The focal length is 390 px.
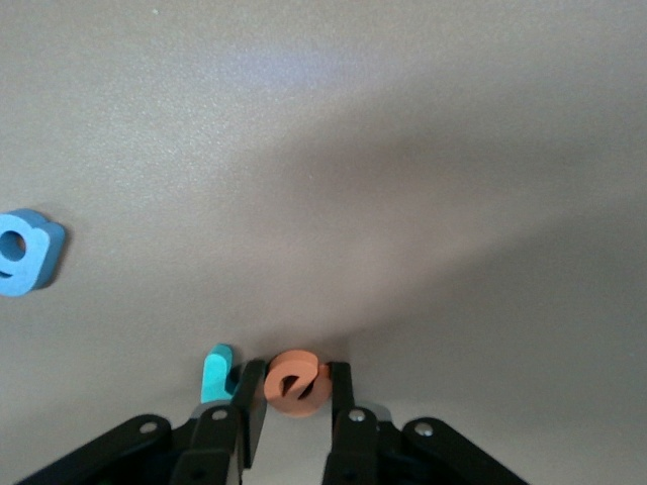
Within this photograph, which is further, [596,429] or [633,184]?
[596,429]

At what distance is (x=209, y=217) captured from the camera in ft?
0.467

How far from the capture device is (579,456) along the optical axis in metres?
0.161

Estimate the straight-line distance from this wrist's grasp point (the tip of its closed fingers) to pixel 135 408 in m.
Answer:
0.071

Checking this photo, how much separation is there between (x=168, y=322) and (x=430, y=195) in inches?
4.37

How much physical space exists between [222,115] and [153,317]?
0.083 m

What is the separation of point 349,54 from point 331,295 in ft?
0.276

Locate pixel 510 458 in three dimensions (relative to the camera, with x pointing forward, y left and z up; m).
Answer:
(0.163, -0.077, -0.090)

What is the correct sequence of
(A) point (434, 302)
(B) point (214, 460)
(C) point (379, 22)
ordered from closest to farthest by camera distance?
(B) point (214, 460)
(C) point (379, 22)
(A) point (434, 302)

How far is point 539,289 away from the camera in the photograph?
0.470 ft

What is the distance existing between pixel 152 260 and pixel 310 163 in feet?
0.231

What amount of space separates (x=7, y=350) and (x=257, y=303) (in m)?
0.108

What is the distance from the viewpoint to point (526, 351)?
0.492 feet

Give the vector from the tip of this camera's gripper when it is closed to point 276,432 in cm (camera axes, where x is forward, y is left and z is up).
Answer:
(0.1, 1.0, -2.0)

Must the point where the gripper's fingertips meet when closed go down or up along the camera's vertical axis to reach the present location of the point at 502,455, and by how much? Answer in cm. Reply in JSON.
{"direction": "down", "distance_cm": 2.9}

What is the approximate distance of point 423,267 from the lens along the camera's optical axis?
0.470 feet

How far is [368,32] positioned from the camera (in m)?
0.124

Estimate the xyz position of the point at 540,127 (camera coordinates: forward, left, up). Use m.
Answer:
(0.129, -0.071, 0.039)

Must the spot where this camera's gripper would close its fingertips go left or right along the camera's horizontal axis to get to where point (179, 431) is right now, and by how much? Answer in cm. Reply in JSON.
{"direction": "left", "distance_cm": 3.3}

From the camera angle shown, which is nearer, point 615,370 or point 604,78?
point 604,78

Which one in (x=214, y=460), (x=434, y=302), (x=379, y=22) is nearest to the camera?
(x=214, y=460)

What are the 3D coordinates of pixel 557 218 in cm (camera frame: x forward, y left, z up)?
(13.6, -8.1, 0.9)

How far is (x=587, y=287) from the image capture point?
142mm

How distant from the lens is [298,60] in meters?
0.127

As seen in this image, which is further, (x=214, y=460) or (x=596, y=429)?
(x=596, y=429)

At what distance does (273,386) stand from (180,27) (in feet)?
0.424

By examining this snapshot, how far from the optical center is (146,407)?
0.165 meters
